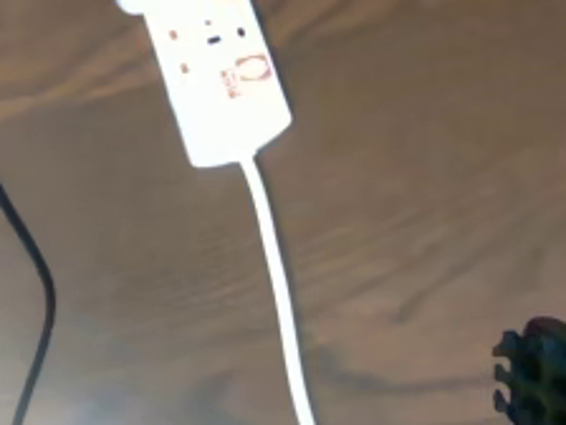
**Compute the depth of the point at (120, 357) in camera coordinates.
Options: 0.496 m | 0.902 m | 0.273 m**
0.496 m

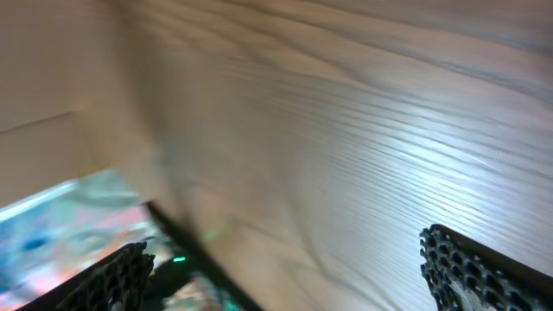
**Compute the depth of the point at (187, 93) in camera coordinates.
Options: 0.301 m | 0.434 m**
0.301 m

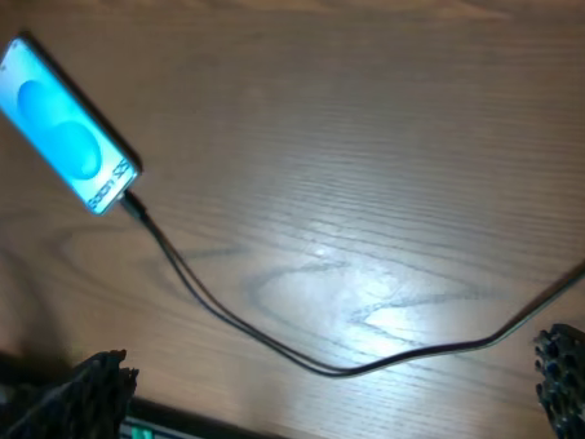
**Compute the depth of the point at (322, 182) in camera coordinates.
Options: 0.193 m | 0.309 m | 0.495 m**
0.309 m

